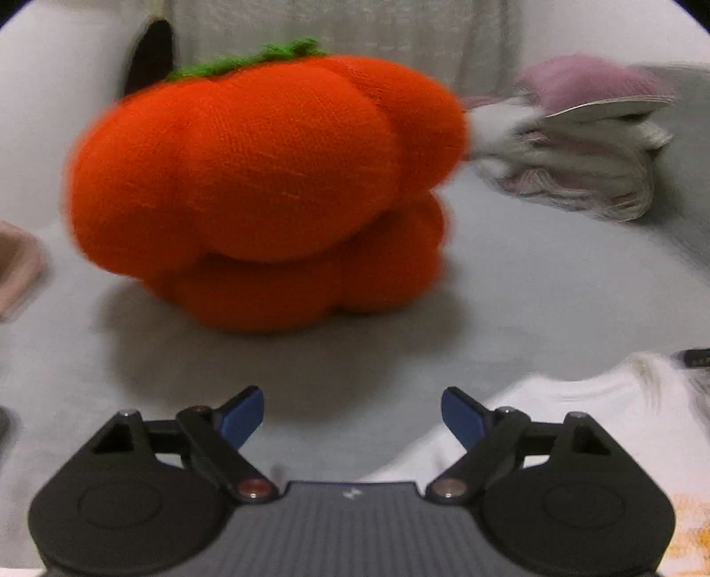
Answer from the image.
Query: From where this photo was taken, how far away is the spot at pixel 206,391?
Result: That's 0.225 meters.
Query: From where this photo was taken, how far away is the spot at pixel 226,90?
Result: That's 0.163 meters.
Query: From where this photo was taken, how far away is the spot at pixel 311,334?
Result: That's 0.283 meters.
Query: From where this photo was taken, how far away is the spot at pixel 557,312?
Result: That's 0.311 meters.
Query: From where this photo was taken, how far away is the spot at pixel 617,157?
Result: That's 0.623 meters.
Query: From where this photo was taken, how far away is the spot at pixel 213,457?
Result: That's 0.070 meters.
